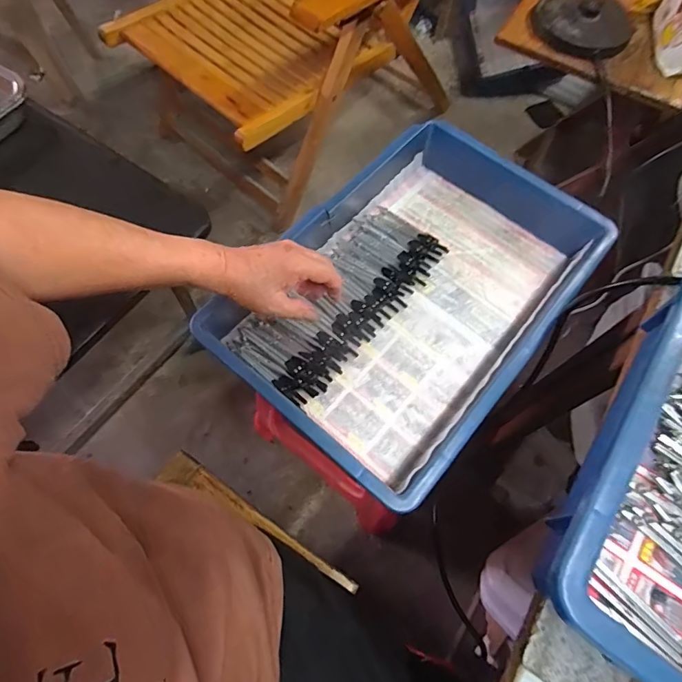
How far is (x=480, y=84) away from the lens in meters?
1.357

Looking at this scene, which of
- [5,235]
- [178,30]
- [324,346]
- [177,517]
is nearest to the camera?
[5,235]

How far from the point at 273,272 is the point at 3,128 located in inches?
18.30

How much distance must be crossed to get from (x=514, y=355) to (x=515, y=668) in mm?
275

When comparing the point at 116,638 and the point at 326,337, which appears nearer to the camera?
the point at 116,638

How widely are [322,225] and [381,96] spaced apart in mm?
1072

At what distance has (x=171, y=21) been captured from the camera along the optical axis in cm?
97.6

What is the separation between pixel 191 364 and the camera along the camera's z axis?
1.001 m

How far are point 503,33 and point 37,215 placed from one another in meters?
0.679

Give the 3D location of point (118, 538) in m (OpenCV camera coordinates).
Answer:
(-0.125, 0.111, 0.248)

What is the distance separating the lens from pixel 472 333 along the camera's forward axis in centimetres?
53.9

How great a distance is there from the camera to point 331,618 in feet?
1.211

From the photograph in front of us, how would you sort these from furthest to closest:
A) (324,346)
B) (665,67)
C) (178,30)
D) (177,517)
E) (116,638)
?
(178,30), (665,67), (324,346), (177,517), (116,638)

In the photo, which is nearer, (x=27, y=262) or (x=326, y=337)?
(x=27, y=262)

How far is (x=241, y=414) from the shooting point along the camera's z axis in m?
0.970

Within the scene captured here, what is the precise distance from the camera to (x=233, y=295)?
390 mm

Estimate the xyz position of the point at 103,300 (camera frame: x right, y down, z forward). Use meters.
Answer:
(-0.259, -0.044, 0.481)

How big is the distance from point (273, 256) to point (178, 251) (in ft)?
0.261

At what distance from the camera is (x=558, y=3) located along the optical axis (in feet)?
2.150

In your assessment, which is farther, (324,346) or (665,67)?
(665,67)

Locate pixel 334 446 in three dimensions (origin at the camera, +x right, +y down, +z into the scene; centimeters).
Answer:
(-0.6, 9.9, 41.2)

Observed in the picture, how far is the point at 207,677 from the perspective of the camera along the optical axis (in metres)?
0.259

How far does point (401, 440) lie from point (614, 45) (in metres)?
0.648
